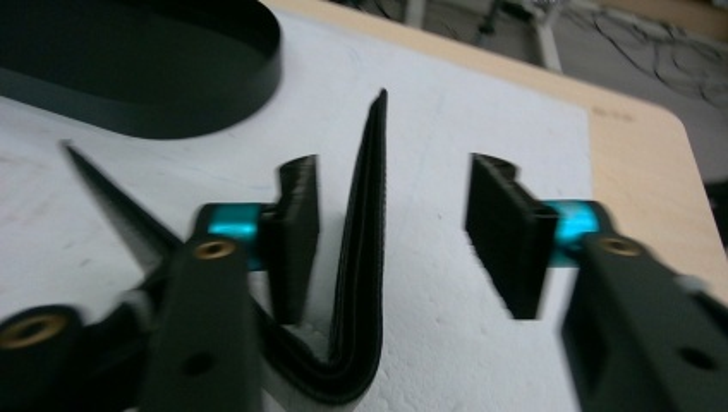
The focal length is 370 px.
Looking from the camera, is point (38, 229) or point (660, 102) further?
point (660, 102)

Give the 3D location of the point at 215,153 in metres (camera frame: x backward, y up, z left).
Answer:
(-0.240, 0.033, 0.095)

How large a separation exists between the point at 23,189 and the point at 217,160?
104mm

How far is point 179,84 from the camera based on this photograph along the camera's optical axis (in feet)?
0.89

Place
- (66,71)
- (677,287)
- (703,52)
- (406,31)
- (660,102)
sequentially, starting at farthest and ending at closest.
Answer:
(703,52)
(660,102)
(406,31)
(66,71)
(677,287)

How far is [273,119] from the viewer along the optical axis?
10.46 inches

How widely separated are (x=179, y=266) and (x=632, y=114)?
405mm

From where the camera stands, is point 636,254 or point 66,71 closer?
point 636,254

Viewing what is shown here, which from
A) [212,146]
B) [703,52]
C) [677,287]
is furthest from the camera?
[703,52]

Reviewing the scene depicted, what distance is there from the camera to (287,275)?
0.09m

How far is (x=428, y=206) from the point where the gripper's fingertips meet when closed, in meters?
0.13

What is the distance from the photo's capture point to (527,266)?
0.275 ft

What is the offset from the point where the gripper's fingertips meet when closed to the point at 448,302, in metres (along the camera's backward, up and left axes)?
(-0.088, -0.046, -0.037)

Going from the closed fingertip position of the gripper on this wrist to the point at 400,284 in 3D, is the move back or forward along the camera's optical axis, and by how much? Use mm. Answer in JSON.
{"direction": "forward", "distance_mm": 91}

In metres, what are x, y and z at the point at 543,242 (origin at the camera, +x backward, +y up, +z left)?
(-0.081, -0.008, -0.039)

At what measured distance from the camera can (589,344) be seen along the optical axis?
0.07 m

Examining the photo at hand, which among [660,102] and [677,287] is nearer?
[677,287]

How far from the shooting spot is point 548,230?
0.08m

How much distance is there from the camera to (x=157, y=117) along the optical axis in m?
0.23

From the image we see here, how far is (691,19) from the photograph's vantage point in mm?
1840

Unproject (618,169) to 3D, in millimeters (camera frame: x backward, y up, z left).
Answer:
(-291, 29, -200)

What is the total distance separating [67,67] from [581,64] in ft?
5.86

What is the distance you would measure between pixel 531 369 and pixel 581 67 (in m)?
1.72

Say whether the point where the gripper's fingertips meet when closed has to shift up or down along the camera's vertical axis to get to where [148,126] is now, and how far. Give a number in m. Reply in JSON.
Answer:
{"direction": "up", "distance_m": 0.056}

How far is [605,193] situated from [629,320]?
254 millimetres

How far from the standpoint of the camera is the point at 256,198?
224 mm
